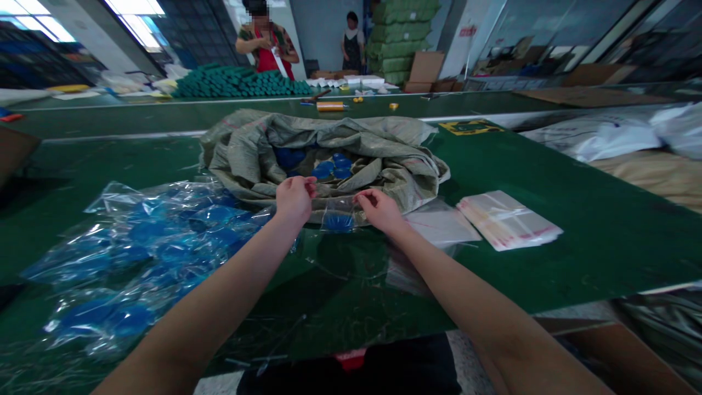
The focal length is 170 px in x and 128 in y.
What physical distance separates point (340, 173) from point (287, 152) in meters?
0.24

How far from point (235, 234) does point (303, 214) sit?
0.16 meters

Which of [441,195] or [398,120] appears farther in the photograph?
[398,120]

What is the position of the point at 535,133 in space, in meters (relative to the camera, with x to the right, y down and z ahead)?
(0.960, -0.467, 0.905)

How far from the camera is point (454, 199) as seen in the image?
473 mm

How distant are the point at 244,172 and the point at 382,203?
37.1 cm

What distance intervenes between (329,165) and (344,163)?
5.6 centimetres

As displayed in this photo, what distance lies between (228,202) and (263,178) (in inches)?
4.63

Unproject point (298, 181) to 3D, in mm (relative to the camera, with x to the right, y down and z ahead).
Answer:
(-103, -43, 303)

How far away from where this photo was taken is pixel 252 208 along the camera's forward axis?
44.5 centimetres

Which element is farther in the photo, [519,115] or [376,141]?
[519,115]

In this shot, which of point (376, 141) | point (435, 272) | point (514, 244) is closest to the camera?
point (435, 272)

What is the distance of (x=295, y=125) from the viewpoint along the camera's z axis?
1.984 feet

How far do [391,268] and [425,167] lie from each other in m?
0.32

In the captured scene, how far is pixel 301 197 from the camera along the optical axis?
289 millimetres

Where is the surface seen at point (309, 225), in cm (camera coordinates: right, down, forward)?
(-11.2, 8.2, 41.2)

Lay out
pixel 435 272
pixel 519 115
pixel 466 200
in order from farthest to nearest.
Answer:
pixel 519 115 > pixel 466 200 > pixel 435 272

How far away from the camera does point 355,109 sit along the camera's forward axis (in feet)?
3.71

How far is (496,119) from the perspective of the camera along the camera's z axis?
97.9 cm

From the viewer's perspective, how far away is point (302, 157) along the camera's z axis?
61.9cm

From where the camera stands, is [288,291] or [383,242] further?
[383,242]

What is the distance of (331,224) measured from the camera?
38.3cm

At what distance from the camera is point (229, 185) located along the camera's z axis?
1.395ft
